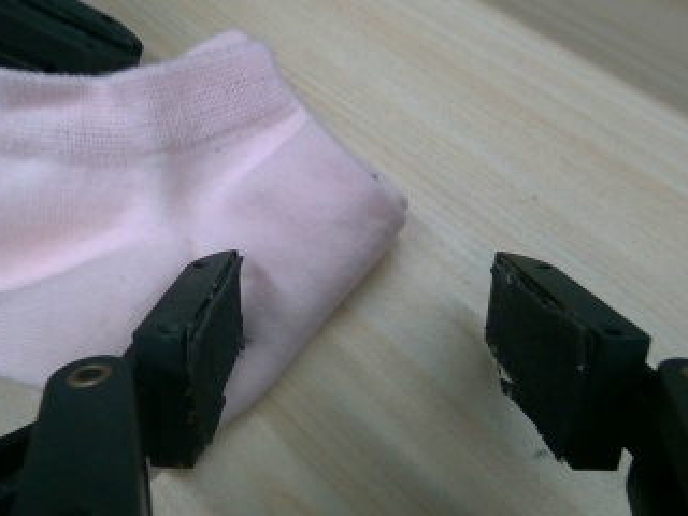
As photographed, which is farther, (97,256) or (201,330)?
(97,256)

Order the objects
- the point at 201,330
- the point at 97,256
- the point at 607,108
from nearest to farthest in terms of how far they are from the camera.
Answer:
the point at 201,330 → the point at 97,256 → the point at 607,108

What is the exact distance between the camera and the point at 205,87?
9.8 centimetres

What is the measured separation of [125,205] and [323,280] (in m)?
0.047

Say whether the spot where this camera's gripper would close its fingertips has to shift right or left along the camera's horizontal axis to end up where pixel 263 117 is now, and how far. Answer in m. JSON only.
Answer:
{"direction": "left", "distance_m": 0.022}

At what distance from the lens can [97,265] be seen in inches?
3.71

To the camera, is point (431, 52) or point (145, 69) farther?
point (431, 52)

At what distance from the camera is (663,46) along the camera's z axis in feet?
0.484

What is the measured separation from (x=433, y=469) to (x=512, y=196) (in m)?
0.074

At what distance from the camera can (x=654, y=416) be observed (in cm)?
6.2

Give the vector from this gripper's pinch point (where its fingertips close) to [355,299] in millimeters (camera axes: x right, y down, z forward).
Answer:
(-1, 2, 8)

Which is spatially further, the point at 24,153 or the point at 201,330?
the point at 24,153

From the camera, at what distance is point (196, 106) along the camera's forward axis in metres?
0.098

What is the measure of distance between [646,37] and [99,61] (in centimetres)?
16.2

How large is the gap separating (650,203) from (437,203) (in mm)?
57

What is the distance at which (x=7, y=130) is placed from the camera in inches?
3.99

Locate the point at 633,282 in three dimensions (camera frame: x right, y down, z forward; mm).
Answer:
(73, 6, 121)

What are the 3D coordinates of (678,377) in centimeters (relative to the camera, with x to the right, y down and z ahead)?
(4.5, 1.6, 6.4)

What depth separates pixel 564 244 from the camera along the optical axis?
0.125 m

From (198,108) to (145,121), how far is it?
1.7cm

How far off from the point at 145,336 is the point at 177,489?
6.1cm

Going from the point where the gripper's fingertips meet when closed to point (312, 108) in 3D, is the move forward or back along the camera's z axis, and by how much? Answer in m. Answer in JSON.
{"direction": "forward", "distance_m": 0.030}

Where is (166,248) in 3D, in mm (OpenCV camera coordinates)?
(-38, -2, 97)

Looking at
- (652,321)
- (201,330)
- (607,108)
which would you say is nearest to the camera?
(201,330)

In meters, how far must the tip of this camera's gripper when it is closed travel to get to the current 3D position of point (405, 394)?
0.026

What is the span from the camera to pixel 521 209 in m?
0.129

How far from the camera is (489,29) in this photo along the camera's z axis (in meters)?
0.153
